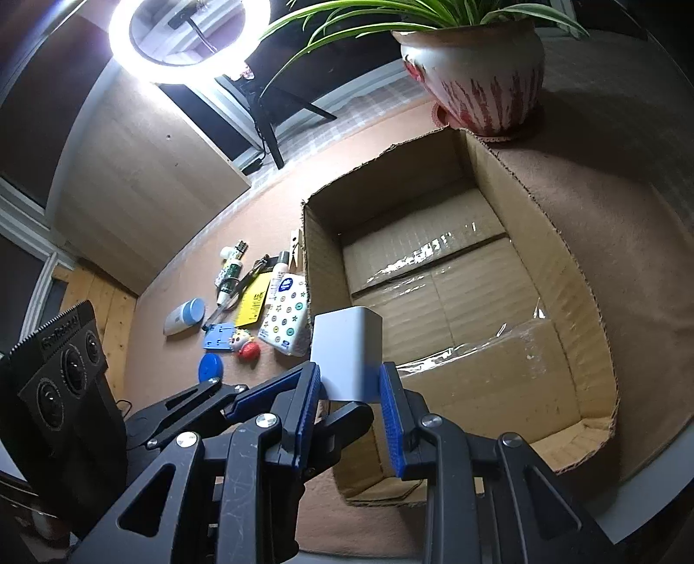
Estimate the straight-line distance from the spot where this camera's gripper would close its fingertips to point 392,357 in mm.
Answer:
86

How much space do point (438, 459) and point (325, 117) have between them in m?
0.540

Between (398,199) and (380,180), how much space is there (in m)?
0.029

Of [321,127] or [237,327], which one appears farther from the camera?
[321,127]

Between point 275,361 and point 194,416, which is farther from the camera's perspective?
point 275,361

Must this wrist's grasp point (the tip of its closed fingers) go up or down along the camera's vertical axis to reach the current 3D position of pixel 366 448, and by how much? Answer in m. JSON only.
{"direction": "down", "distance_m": 0.069}

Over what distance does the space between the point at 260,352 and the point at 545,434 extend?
285 mm

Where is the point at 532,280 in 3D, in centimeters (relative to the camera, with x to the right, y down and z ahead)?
(14.0, -1.5, 16.9)

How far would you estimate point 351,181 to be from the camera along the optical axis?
0.232 m

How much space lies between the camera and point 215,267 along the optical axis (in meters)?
0.420

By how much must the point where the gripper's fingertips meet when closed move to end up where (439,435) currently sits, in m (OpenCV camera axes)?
(0.027, 0.005, -0.058)

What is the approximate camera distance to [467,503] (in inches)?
1.78

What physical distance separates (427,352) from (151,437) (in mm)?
185

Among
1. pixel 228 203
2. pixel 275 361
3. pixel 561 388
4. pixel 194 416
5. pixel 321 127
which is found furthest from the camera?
pixel 228 203

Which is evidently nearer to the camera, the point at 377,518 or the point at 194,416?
the point at 194,416

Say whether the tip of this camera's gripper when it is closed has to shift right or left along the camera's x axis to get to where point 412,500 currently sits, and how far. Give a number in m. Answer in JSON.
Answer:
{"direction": "right", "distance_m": 0.033}

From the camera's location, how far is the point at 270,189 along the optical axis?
0.419 meters

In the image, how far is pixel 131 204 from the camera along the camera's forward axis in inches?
17.11

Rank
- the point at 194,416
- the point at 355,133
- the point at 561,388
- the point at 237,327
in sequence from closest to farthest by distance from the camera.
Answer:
the point at 194,416 → the point at 561,388 → the point at 237,327 → the point at 355,133

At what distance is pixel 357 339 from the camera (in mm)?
123

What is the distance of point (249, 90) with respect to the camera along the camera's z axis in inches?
12.95

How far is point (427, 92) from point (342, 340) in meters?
0.441

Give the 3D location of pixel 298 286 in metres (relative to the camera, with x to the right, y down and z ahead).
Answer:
(-0.048, -0.014, 0.256)

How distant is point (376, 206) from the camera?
0.256 meters

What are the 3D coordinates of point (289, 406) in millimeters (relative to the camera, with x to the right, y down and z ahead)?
(-22, 38, 90)

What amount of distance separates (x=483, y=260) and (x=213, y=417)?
0.700ft

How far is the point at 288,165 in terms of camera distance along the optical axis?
434mm
